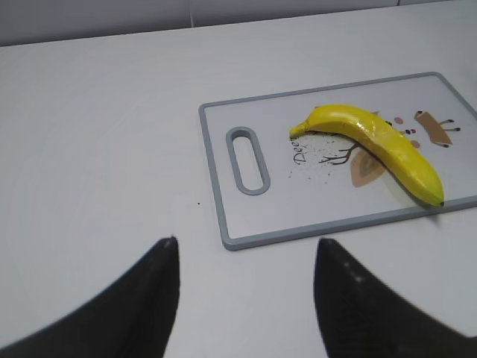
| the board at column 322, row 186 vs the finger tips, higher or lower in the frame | Higher. |
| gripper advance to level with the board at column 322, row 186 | 0.283 m. |
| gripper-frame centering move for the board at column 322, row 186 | Right by 0.090 m, down by 0.092 m. |
